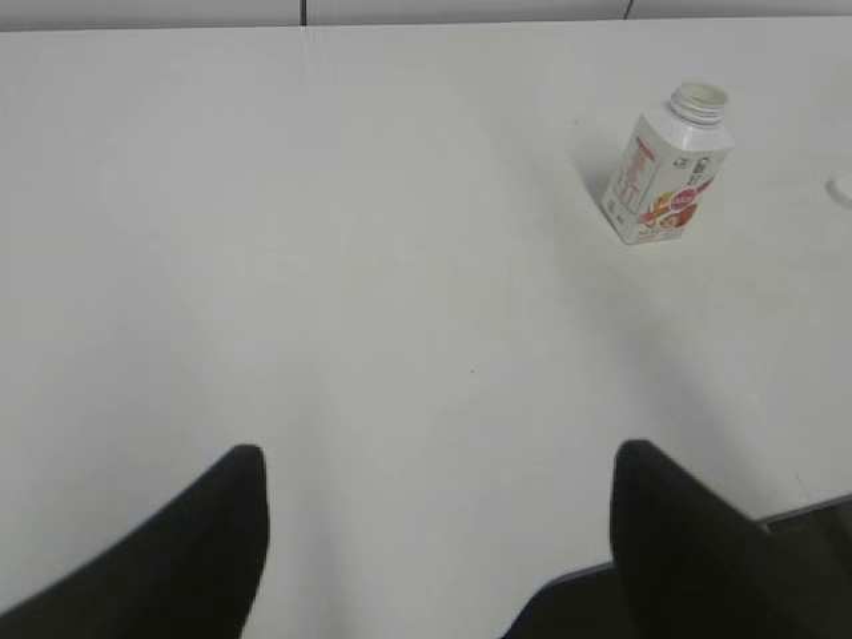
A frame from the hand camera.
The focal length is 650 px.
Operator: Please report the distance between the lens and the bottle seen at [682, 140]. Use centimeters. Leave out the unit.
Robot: 41.2
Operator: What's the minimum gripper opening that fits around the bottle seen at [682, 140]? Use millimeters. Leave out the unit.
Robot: 58
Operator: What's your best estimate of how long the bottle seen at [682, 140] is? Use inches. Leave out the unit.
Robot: 4.5
